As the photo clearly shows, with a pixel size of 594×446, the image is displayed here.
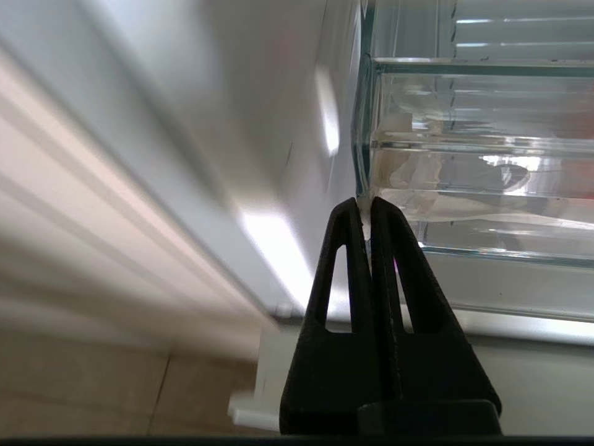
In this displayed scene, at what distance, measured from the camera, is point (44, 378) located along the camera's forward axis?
3.671ft

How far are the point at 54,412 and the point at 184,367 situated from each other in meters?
0.363

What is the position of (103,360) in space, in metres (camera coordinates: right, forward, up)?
(-0.511, 1.097, -0.366)

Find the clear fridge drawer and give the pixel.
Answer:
[521,155]

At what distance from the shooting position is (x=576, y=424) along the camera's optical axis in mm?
219

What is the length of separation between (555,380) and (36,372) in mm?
1284

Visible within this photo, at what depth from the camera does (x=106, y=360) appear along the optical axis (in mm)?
1097

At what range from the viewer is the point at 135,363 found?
1.075 m

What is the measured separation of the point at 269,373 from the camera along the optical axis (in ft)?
0.871

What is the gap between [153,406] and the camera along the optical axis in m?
1.025

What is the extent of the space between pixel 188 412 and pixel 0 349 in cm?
60.2

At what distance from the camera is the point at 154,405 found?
1026 millimetres

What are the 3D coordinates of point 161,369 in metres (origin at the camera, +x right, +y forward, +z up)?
(-0.346, 1.053, -0.377)

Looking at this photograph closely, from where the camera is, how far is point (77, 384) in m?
1.091
